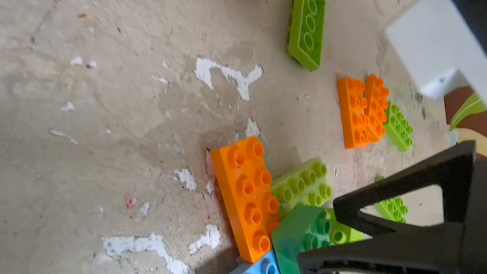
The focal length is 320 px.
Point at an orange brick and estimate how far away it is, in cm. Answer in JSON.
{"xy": [252, 206], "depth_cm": 18.4}
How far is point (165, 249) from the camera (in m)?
0.165
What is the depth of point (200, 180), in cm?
18.5
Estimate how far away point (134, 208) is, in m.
0.155
